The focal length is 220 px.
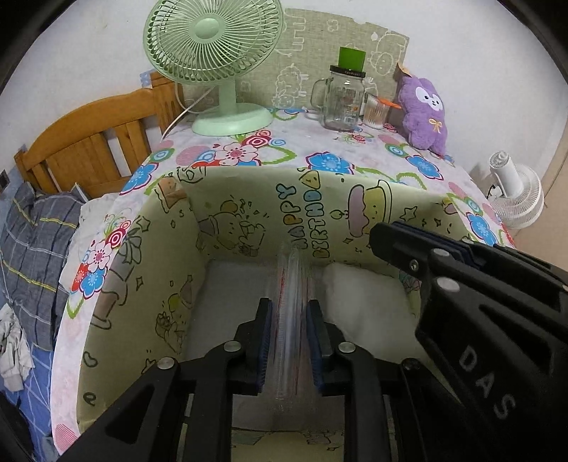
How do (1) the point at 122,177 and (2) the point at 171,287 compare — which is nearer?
(2) the point at 171,287

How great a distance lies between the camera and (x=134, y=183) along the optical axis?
271 mm

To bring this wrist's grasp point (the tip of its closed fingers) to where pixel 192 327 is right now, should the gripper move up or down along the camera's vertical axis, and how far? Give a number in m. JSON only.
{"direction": "down", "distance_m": 0.024}

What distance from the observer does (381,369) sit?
0.216 feet

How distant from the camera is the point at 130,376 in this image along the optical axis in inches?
2.79

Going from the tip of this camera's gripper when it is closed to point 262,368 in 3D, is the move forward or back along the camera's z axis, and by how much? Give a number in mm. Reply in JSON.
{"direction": "back", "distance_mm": 59}

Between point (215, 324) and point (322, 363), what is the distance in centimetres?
10.3

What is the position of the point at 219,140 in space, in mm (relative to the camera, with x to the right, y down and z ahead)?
(-121, -196, 351)

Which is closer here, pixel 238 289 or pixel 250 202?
pixel 250 202

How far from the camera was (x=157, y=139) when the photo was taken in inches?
19.81

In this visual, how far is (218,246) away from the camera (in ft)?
0.54

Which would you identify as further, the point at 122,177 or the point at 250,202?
the point at 122,177

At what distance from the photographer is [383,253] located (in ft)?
0.35

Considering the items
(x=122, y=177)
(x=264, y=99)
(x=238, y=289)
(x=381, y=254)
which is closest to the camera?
(x=381, y=254)

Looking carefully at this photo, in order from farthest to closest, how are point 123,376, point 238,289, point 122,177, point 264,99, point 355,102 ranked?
point 122,177 > point 264,99 > point 355,102 > point 238,289 > point 123,376

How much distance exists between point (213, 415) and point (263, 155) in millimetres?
334

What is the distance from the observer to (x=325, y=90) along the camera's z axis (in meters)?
0.38

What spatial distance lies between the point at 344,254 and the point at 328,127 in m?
0.35

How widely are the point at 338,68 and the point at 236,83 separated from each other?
26.5 centimetres

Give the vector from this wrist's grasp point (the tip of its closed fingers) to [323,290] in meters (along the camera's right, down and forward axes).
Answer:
(0.028, -0.004, 0.027)

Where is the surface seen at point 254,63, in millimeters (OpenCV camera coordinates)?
(-51, -297, 256)

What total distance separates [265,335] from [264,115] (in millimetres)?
441

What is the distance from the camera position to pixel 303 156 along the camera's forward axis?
0.32 metres

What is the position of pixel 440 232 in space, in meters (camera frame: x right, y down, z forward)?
(0.109, -0.011, 0.127)

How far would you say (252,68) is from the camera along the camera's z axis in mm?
264

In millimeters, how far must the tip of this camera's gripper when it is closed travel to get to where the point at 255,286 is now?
46

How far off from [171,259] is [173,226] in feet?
0.07
